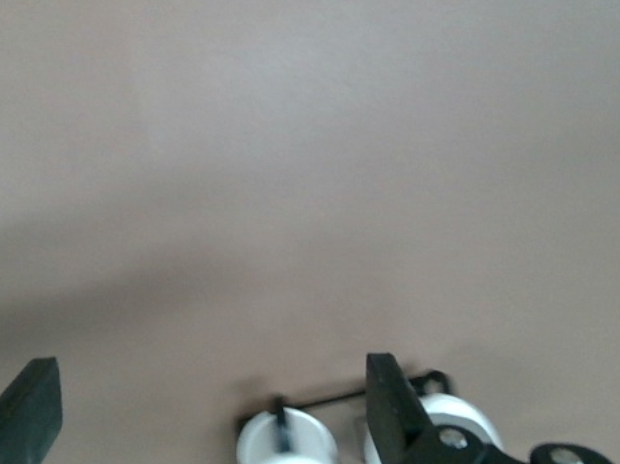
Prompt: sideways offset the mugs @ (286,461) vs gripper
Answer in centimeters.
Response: Maybe 4.6 centimeters right.

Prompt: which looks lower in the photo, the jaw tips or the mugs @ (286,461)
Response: The mugs @ (286,461) is lower in the photo.

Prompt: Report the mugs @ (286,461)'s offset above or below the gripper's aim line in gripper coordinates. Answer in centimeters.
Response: Go 22.4 centimeters down.

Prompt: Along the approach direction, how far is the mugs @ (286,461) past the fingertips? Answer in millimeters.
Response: 263 millimeters from the fingertips.

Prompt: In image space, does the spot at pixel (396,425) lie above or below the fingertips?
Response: The spot at pixel (396,425) appears below the fingertips in the 2D image.

